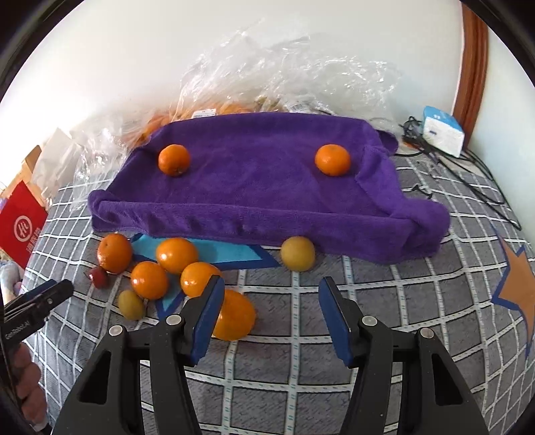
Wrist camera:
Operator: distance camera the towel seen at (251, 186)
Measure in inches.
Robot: 9 in.
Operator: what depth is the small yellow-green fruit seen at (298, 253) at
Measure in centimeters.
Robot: 15 cm.
